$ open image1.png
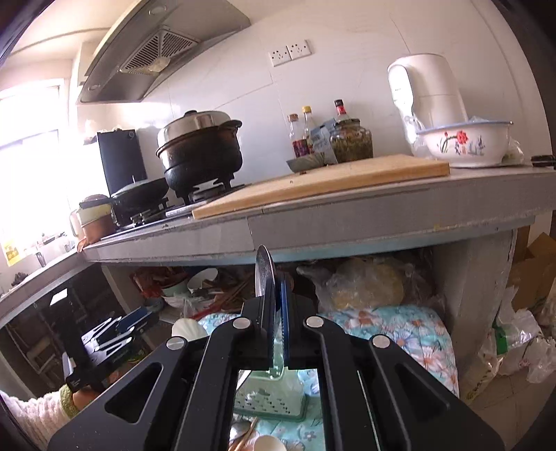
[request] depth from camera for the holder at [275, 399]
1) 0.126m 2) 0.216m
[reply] 2) 0.216m
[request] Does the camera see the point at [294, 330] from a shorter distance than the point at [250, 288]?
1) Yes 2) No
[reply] 1) Yes
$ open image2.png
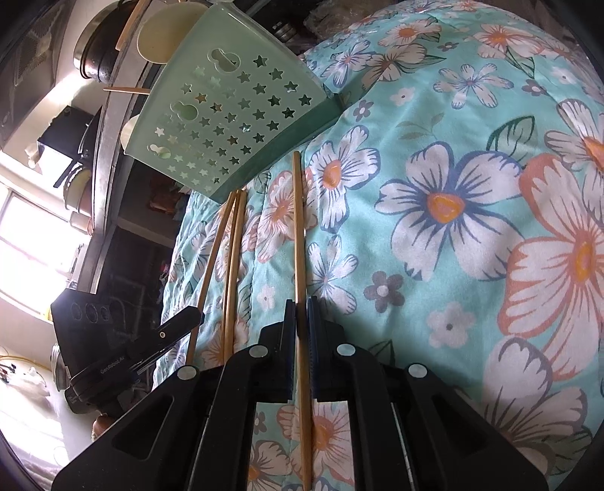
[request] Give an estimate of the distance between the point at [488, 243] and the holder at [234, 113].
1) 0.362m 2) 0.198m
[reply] 2) 0.198m
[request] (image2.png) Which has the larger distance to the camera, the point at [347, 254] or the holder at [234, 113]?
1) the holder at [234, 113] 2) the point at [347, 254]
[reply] 1) the holder at [234, 113]
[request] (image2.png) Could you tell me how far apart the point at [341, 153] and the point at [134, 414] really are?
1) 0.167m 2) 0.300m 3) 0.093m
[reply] 1) 0.167m
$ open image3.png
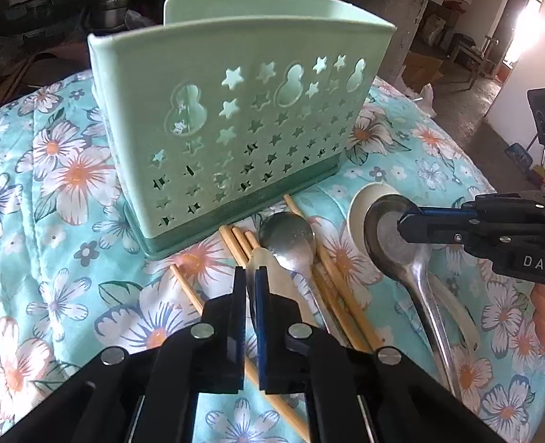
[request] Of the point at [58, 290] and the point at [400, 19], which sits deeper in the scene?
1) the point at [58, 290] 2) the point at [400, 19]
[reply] 2) the point at [400, 19]
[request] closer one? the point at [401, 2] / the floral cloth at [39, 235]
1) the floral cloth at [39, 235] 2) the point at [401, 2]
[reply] 1) the floral cloth at [39, 235]
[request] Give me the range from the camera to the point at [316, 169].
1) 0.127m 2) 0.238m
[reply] 2) 0.238m
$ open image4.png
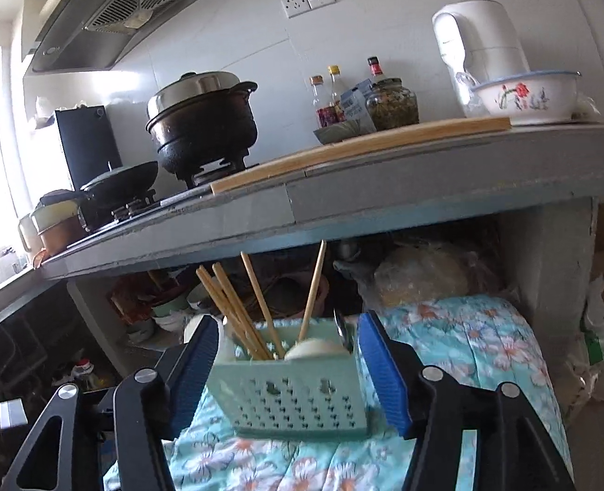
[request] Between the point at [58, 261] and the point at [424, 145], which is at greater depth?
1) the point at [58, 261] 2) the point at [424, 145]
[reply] 1) the point at [58, 261]
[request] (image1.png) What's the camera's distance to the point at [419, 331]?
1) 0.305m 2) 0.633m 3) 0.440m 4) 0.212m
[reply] 1) 0.305m
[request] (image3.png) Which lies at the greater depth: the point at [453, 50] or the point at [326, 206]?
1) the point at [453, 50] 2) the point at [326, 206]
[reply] 1) the point at [453, 50]
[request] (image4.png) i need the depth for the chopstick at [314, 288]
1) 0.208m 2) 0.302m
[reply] 2) 0.302m
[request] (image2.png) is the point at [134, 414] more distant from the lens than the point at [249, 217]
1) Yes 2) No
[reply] 2) No
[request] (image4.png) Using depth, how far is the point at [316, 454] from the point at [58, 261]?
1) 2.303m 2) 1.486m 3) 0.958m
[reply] 3) 0.958m
